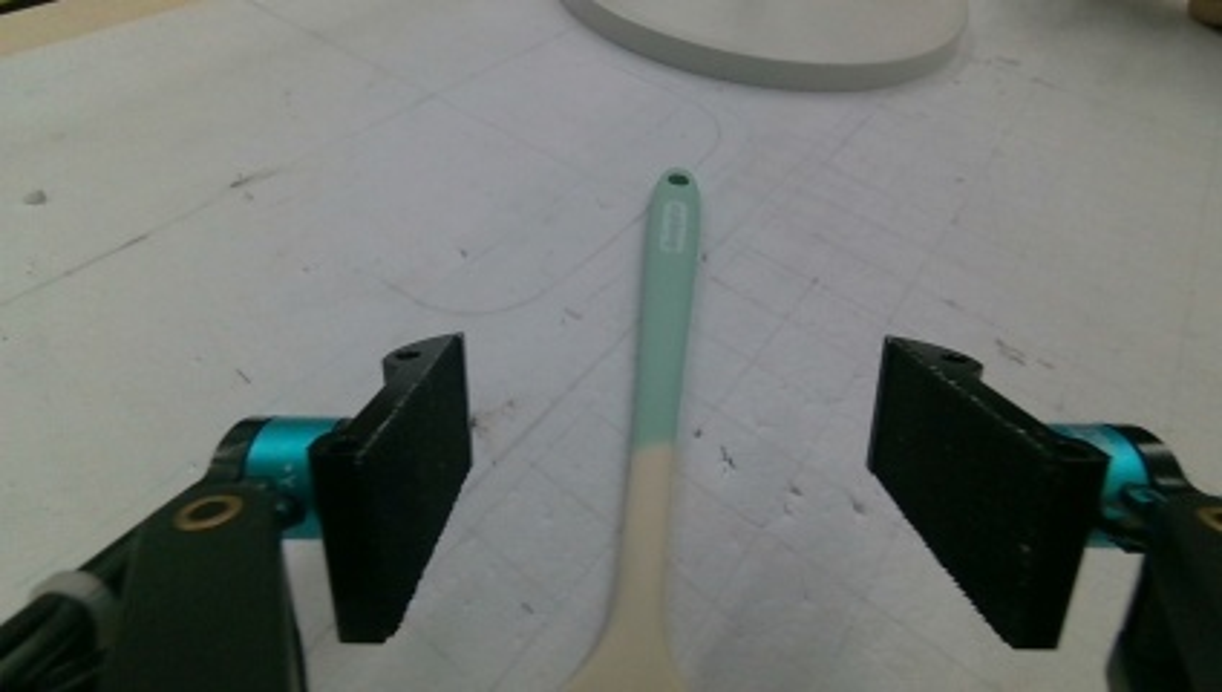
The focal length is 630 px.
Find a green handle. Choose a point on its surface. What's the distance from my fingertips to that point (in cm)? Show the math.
Where the fingertips would meet: pixel (664, 387), depth ≈ 11.4 cm
Green handle: pixel (672, 234), depth ≈ 18.4 cm
Ahead = object depth - fingertip depth = 18.4 - 11.4 = 7.0 cm
Right of the fingertips ≈ 0.8 cm
Down from the fingertips ≈ -4.0 cm
Straight-line distance = sqrt(ahead^2 + right^2 + down^2) = sqrt(7.0^2 + 0.8^2 + (-4.0)^2) = 8.1 cm
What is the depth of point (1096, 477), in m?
0.065
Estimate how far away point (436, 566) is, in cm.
12.4
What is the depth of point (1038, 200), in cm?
22.5
